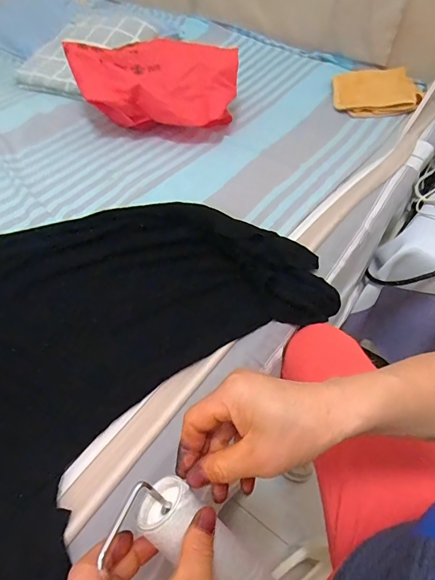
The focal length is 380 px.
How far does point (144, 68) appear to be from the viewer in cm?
82.0

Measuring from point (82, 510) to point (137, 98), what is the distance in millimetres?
735

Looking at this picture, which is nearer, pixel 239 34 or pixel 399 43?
pixel 399 43

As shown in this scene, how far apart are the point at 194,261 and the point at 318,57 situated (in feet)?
2.84

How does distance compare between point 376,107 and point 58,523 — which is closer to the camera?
point 58,523

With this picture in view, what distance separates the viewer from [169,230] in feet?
2.04

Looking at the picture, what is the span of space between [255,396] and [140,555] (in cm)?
14.1

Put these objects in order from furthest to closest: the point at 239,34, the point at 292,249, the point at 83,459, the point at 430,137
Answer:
the point at 239,34, the point at 430,137, the point at 292,249, the point at 83,459

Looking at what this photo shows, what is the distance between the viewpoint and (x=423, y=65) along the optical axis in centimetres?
101.6

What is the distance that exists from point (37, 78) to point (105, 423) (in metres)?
0.96

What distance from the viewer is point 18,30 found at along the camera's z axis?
1.14 meters

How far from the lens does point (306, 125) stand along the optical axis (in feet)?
2.58

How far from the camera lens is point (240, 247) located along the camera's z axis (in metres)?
0.57

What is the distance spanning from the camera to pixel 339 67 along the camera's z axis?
1.06 metres

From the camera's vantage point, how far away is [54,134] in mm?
889

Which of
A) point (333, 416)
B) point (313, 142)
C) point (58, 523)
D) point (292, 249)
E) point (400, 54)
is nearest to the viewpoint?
point (333, 416)

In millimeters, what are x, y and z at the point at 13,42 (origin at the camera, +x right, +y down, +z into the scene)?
(-618, -748, 1162)

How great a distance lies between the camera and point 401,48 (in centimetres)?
99.0

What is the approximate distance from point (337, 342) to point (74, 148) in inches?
26.52

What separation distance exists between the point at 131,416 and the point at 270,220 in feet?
1.28

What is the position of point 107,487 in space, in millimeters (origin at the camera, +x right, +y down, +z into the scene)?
(-118, 211, 410)

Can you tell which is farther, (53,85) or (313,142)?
(53,85)

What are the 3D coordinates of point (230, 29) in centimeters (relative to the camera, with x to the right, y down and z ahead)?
(4.1, -80.9, 119.1)
